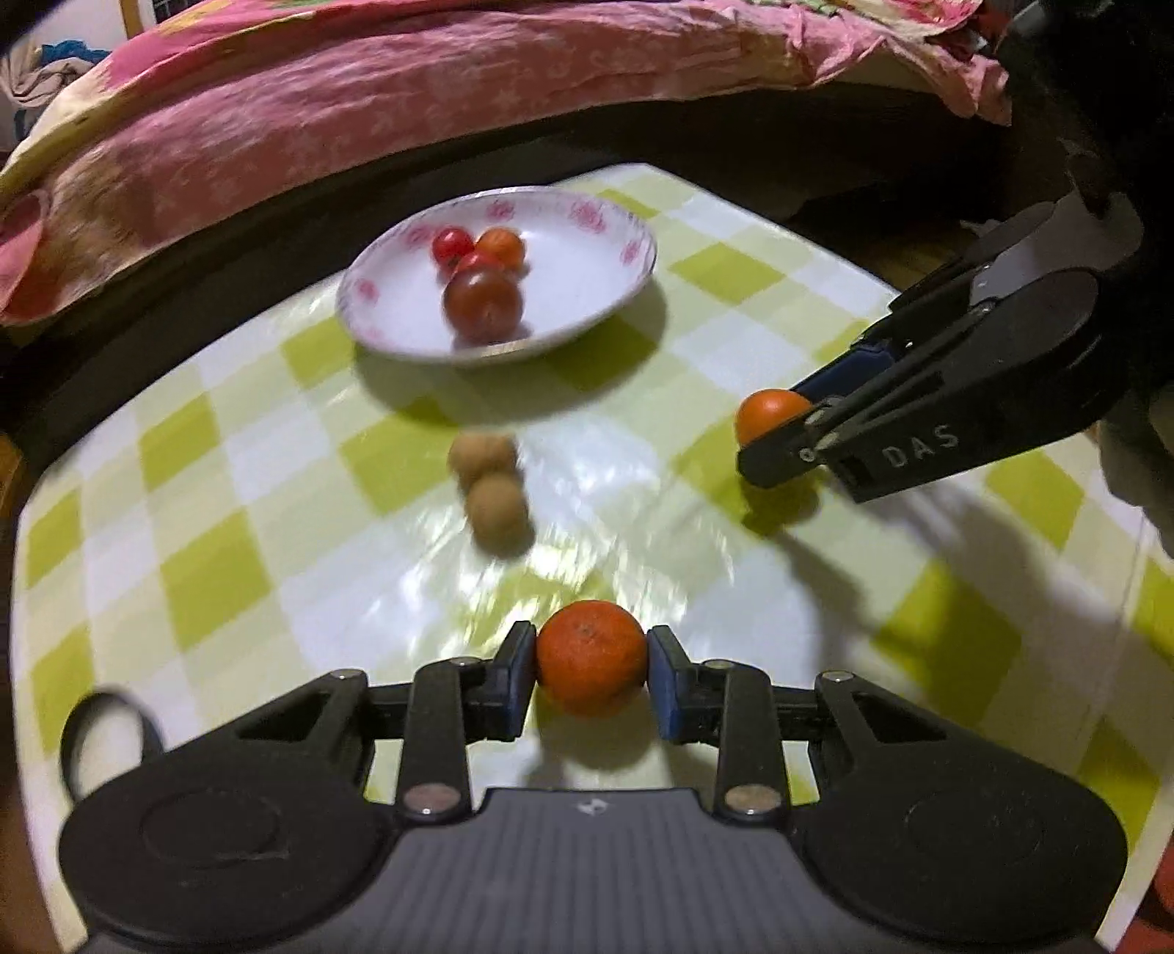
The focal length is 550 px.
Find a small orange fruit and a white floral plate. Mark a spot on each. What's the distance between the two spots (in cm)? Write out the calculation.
Small orange fruit: pixel (593, 650), depth: about 14.3 cm
White floral plate: pixel (588, 253), depth: about 31.5 cm
Difference in the image plane: about 19.8 cm
Depth difference = 31.5 - 14.3 = 17.2 cm
Total distance = sqrt(difference in the image plane^2 + depth difference^2) = sqrt(19.8^2 + 17.2^2) = 26.2 cm
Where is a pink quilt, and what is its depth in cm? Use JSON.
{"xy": [234, 104], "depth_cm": 22.6}
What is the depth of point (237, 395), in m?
0.272
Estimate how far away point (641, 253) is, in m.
0.283
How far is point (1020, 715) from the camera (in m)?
0.153
